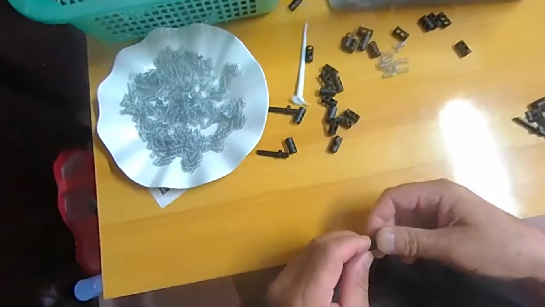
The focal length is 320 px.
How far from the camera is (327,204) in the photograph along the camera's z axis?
33.9 cm

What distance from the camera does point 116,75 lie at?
0.361m

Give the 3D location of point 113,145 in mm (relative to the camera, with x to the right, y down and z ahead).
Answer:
(-173, -9, 345)

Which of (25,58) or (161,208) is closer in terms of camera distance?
(161,208)

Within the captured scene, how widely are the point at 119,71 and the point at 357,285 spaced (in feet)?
1.090

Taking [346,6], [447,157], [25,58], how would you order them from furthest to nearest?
[25,58], [346,6], [447,157]

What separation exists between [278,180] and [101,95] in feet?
0.724

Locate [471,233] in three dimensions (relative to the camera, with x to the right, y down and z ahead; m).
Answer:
(0.150, 0.060, 0.239)

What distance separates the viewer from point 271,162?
355mm

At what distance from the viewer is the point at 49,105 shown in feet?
2.533

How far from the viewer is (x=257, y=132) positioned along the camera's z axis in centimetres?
34.5

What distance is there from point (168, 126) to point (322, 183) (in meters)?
0.184

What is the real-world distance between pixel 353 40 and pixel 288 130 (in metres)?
0.135

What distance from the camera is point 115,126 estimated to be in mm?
352

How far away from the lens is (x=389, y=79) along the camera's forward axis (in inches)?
14.51

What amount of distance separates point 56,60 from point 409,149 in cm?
84.4

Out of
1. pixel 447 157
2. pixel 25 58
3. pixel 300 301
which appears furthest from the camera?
pixel 25 58

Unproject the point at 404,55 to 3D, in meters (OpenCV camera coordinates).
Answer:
(0.156, -0.116, 0.375)

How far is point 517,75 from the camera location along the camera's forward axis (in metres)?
0.365

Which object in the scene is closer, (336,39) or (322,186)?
(322,186)

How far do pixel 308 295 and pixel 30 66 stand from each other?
82.5 cm

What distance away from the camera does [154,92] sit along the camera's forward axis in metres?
0.368

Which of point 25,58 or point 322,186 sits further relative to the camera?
point 25,58
